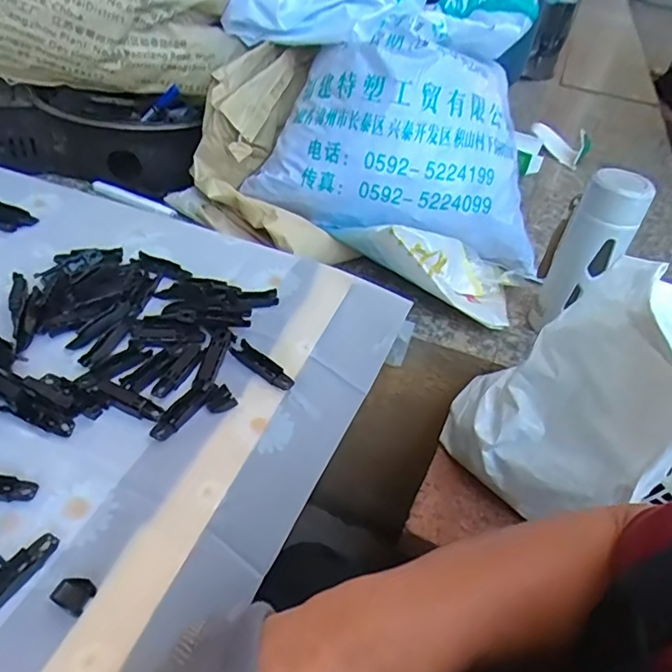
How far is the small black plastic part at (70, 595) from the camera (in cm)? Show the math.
Edges: (87, 578), (64, 609)
Physical size ≈ 2.3 cm
Size in pixels = √((87 − 64)² + (609 − 578)²) = 39 px
Focal length ≈ 570 px
Distance = focal length × physical size / size in pixels = 570 × 2.3 / 39 = 33.6 cm
